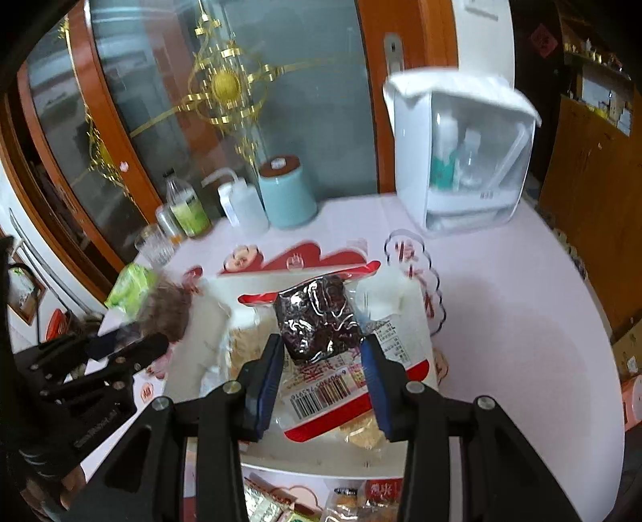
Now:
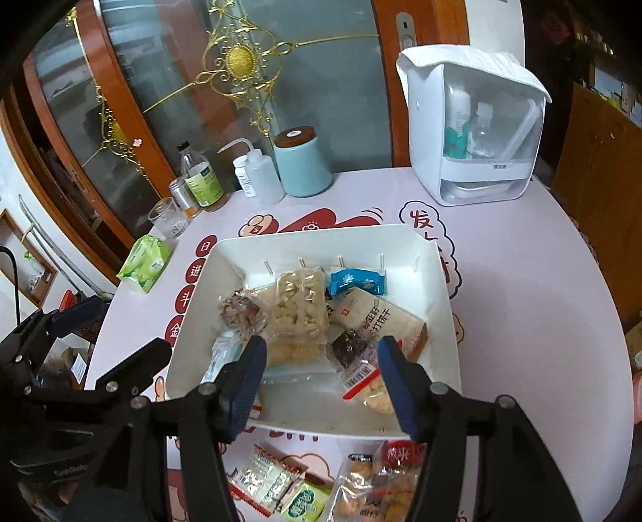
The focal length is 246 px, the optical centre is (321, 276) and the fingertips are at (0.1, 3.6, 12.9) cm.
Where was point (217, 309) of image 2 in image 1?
[204, 345]
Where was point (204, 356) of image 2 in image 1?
[192, 390]
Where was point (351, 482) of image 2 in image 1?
[337, 513]
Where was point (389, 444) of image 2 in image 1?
[372, 481]
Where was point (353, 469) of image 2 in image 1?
[339, 501]
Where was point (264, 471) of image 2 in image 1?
[254, 502]
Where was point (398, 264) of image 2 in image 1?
[382, 301]
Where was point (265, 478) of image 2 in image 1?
[256, 508]
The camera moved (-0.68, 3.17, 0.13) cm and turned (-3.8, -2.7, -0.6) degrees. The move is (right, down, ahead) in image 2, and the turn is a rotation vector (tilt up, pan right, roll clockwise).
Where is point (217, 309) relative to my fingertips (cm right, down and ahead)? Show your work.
In image 1: (204, 345)
Lens distortion: too large to triangulate
Depth ≈ 33.6 cm
Right of the camera ≈ -15.3 cm
Down from the camera ≈ 4.9 cm
Offset = (right, down, depth) − fingertips = (-15.3, 4.9, 33.6) − (0.1, 3.6, 12.9) = (-15.4, 1.3, 20.7) cm
Between the fingers? no
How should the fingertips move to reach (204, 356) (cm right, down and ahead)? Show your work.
In image 1: (192, 390)
Lens distortion: too large to triangulate
Depth ≈ 29.3 cm
Right of the camera ≈ -16.0 cm
Down from the camera ≈ 10.8 cm
Offset = (right, down, depth) − fingertips = (-16.0, 10.8, 29.3) − (0.1, 3.6, 12.9) = (-16.1, 7.2, 16.4) cm
Between the fingers? no
